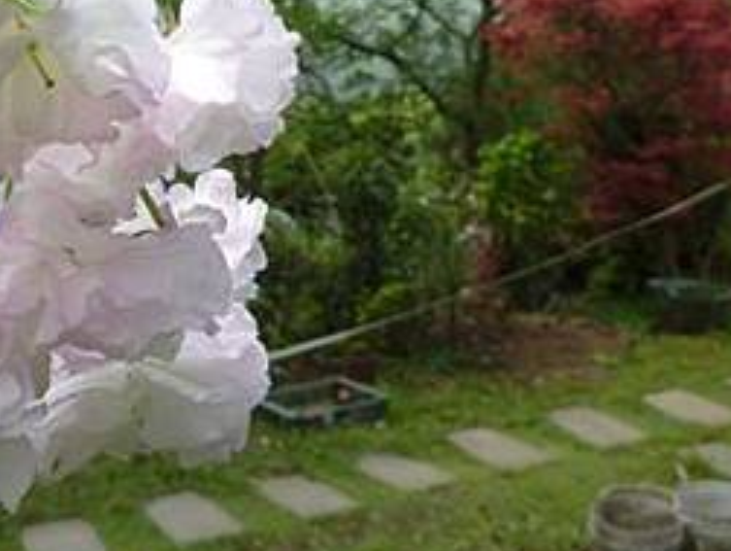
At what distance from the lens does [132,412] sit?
0.36 m

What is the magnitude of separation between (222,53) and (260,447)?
4065 millimetres

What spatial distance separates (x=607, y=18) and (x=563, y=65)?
10.3 inches

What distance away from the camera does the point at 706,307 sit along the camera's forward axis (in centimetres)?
517

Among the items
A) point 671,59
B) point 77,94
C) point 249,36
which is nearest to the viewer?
point 77,94

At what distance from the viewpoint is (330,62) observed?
18.8ft

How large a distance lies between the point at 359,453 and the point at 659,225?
1824mm

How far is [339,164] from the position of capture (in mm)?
5074

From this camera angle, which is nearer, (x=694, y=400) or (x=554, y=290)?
(x=694, y=400)

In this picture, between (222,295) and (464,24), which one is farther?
(464,24)

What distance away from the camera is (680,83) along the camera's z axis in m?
5.32

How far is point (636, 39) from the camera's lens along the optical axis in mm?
5290

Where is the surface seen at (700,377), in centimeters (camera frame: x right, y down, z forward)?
(111, 33, 468)

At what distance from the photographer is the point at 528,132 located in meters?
5.54

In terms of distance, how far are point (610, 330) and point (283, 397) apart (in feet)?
4.46

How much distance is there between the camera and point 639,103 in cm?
539

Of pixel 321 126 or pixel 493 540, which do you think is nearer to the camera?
pixel 493 540

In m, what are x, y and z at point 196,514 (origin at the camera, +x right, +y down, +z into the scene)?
(-0.47, 0.66, 3.81)

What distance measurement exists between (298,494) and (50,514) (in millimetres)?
703

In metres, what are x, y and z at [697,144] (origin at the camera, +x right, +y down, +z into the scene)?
(1.27, -0.51, 5.29)

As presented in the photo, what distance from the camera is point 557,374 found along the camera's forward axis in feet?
15.8

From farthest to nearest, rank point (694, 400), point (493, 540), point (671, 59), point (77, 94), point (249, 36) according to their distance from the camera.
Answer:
point (671, 59) > point (694, 400) > point (493, 540) > point (249, 36) > point (77, 94)

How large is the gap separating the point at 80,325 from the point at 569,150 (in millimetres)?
5260
